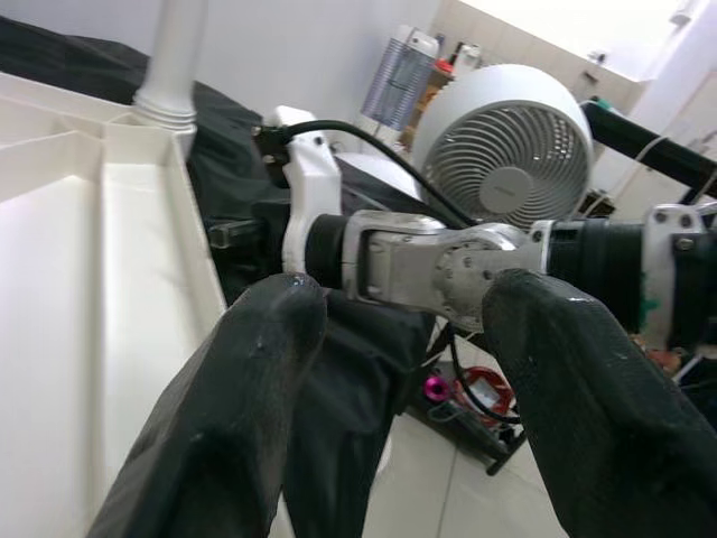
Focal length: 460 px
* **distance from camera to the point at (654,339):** 8.5 inches
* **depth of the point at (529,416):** 3.2 inches
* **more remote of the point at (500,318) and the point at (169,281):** The point at (169,281)
